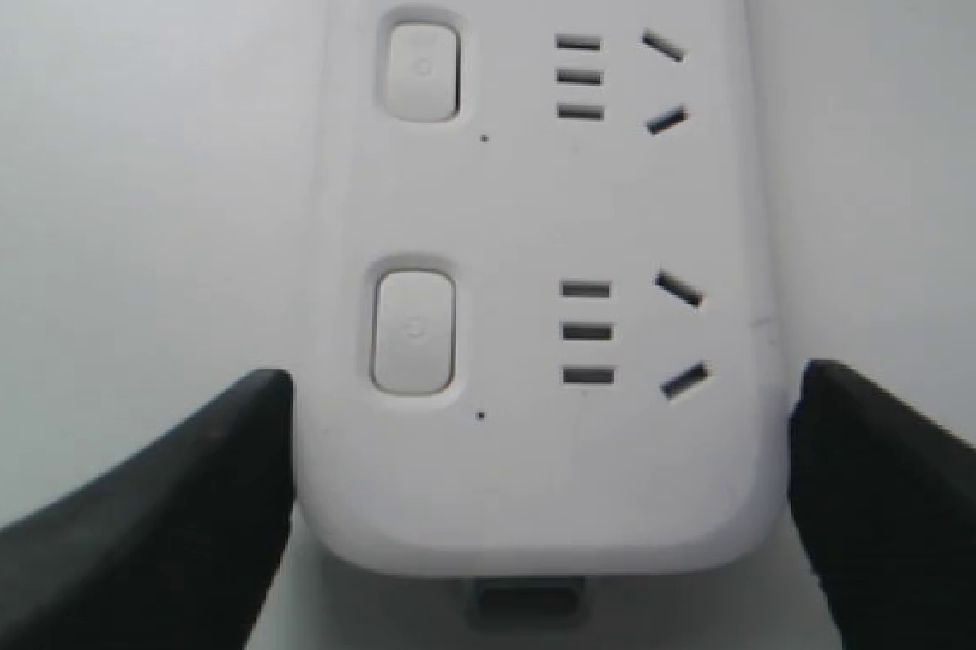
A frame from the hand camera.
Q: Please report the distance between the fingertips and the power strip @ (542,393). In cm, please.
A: around 1.0 cm
